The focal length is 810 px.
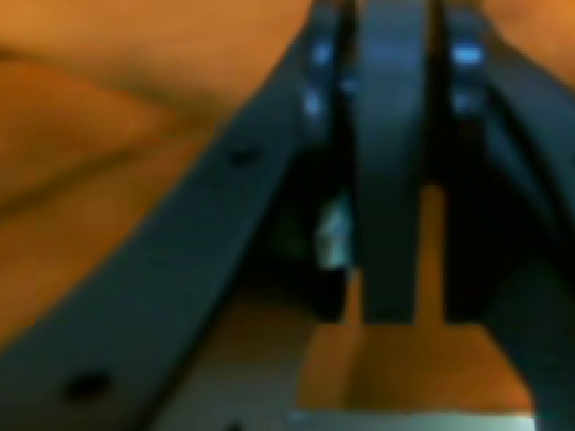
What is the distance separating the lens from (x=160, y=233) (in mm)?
78

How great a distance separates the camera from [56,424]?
0.06 metres

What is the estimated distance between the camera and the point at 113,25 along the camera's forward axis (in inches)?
6.83

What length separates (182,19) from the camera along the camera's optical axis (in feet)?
0.56

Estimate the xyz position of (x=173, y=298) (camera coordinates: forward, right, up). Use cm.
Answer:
(7.0, -0.9, -0.7)

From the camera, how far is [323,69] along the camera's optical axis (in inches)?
3.65

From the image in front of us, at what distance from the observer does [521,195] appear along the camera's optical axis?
0.08m

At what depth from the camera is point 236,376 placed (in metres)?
0.08

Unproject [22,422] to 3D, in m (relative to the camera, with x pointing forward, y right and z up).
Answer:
(0.059, -0.017, -0.013)

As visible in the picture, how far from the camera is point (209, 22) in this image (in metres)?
0.17

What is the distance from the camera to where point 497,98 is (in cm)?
8.9

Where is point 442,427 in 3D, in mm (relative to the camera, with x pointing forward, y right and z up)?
(190, 36, -48)
